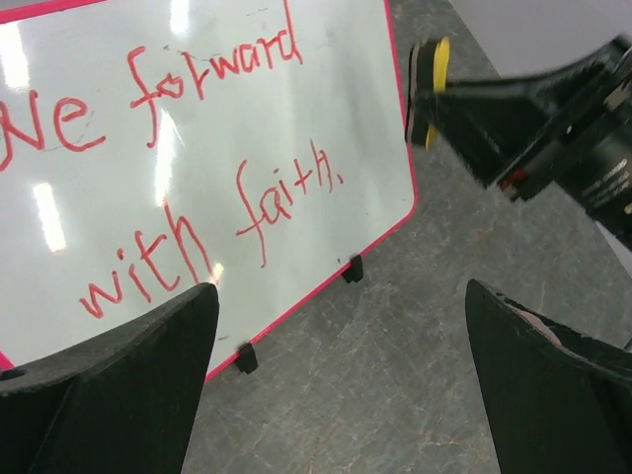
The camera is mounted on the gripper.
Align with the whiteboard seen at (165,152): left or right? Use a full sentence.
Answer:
In this image, the whiteboard seen at (165,152) sits on the gripper's left.
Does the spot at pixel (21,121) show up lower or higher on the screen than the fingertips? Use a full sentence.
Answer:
In the shot, the spot at pixel (21,121) appears higher than the fingertips.
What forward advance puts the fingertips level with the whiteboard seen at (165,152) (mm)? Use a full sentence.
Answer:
Counting only the direction the gripper points, the whiteboard seen at (165,152) is ahead of the jaw tips by 162 mm.
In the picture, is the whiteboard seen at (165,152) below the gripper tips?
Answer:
No.
